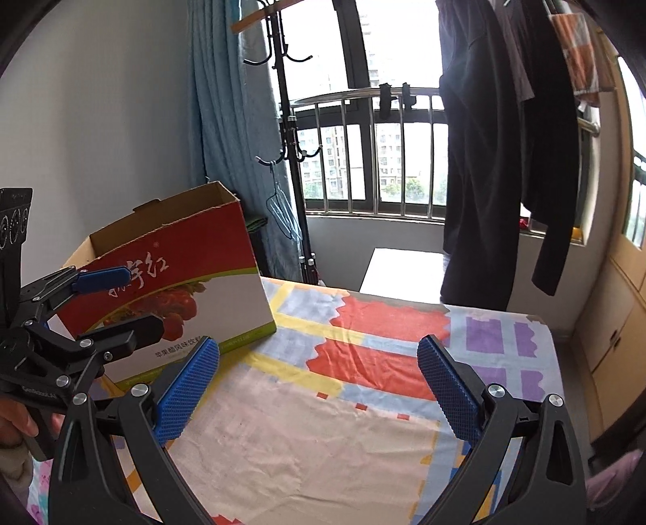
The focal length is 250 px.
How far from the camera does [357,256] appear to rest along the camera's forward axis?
122.8cm

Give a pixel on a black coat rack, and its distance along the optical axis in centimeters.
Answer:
(283,121), 69.7 centimeters

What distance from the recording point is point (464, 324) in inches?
12.91

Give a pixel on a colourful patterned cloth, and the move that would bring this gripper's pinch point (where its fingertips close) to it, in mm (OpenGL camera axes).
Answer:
(323,424), offset (6, -137, -114)

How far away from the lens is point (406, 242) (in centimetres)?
107.3

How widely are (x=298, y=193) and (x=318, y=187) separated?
0.414 meters

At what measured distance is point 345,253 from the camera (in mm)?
1247

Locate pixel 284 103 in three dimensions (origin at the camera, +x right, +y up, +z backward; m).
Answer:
(-0.105, 0.542, -0.666)

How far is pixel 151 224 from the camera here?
40.9 cm

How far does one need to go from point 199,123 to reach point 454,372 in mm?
1426

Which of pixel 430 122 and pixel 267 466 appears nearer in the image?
pixel 267 466

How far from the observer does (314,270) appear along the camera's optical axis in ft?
3.240

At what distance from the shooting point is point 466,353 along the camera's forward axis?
28.4cm

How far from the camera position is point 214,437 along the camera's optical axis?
233 millimetres

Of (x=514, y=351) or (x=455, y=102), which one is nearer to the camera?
(x=514, y=351)

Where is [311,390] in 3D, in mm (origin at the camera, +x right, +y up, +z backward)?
(-7, -148, -285)

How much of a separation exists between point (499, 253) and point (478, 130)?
31.9cm

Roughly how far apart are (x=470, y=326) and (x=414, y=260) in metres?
0.609
